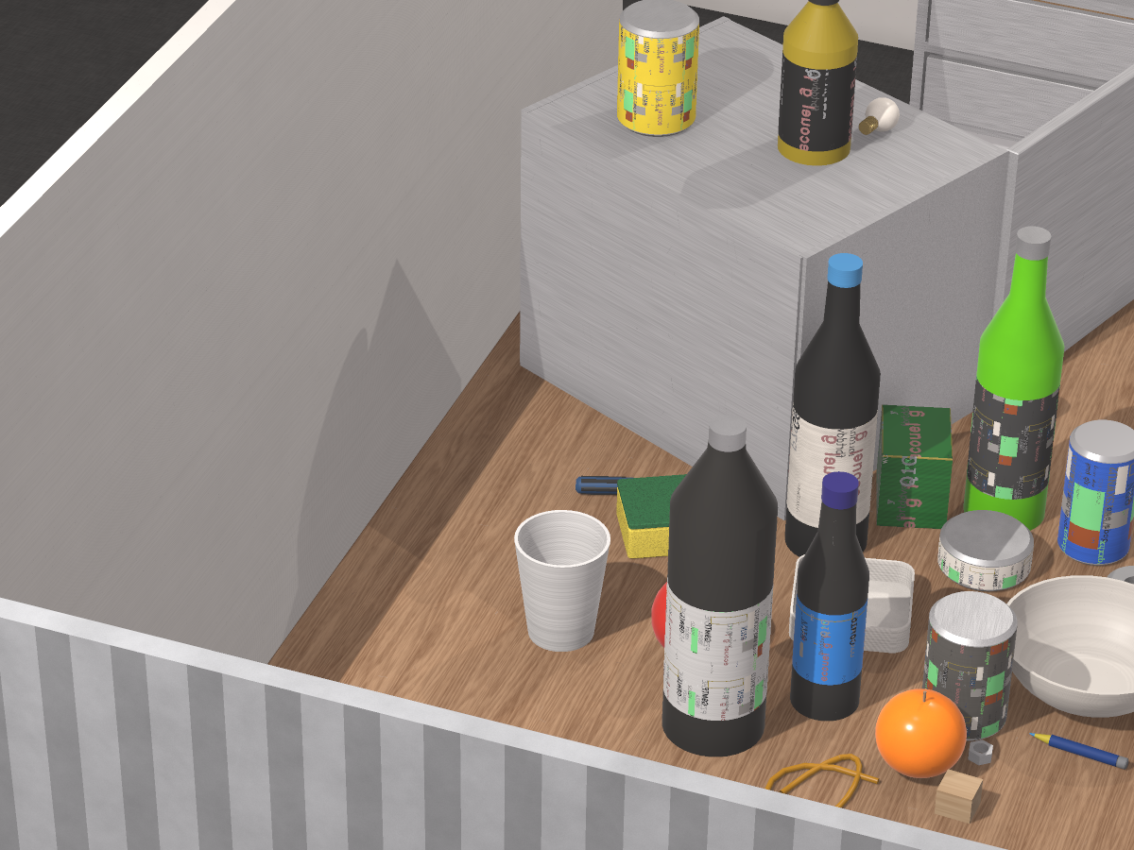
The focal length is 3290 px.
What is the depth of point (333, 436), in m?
3.064
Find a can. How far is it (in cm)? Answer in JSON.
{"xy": [658, 67], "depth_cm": 301.9}
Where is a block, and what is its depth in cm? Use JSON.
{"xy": [958, 796], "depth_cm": 270.0}
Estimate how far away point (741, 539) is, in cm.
264.8
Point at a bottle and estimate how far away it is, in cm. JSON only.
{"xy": [719, 599], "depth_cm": 268.1}
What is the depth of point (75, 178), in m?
2.432
